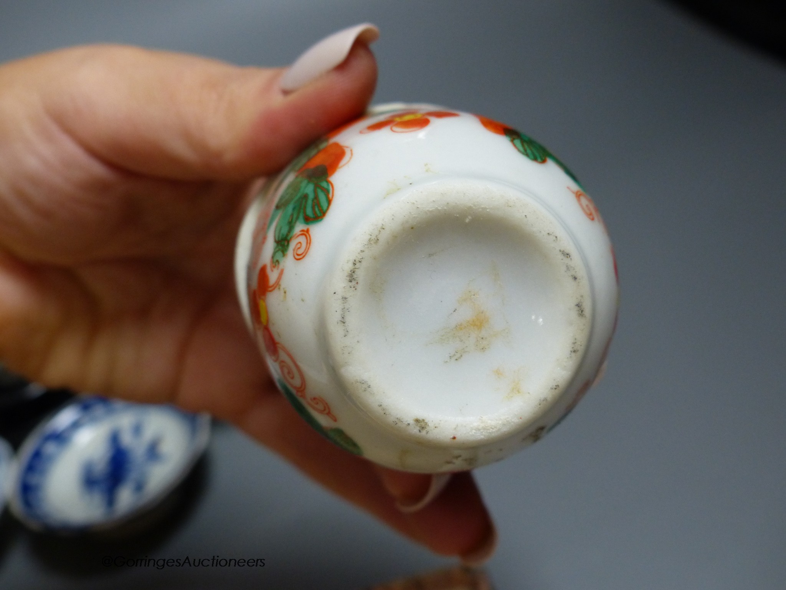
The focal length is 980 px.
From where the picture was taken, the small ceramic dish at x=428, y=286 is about 15 centimetres away.
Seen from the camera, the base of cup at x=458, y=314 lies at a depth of 15 centimetres.
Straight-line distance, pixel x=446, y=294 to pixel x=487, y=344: 1 centimetre.
